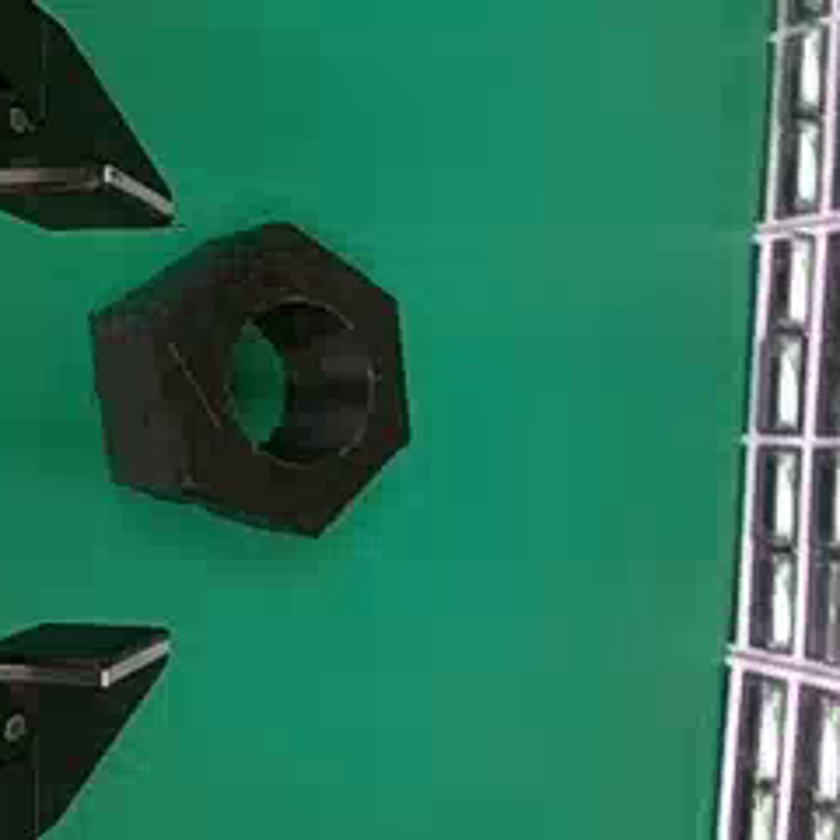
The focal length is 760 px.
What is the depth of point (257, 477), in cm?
22.1
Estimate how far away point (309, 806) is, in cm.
28.8
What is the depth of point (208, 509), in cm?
23.1
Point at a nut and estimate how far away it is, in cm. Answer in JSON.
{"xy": [169, 397], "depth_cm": 20.4}
